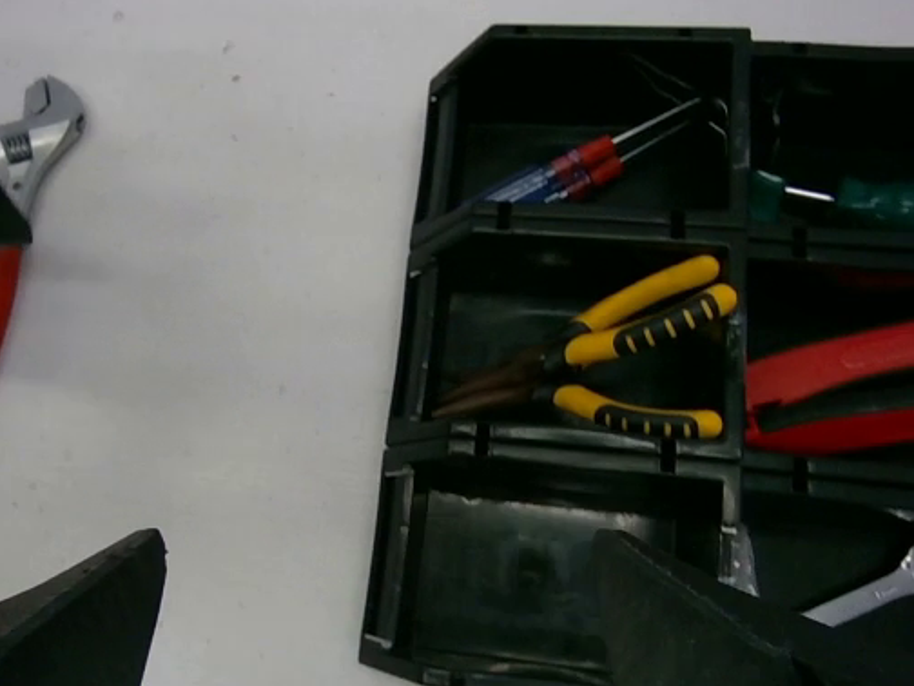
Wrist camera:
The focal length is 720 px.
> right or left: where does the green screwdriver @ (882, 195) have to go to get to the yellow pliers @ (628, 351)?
left
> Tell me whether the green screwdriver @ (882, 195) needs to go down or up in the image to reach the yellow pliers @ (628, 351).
down
